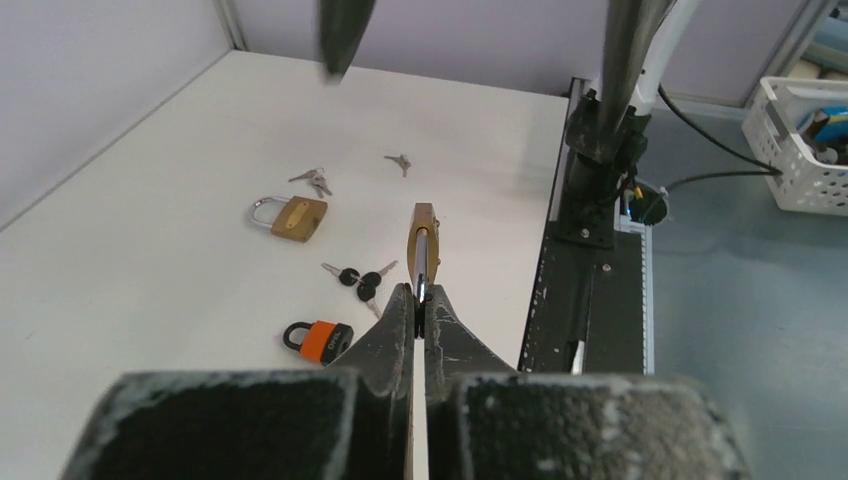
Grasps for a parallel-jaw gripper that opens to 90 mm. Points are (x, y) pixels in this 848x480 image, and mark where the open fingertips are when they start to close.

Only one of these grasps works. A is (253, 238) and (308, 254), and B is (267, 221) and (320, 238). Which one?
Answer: B

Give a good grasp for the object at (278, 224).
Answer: [[276, 209], [328, 227]]

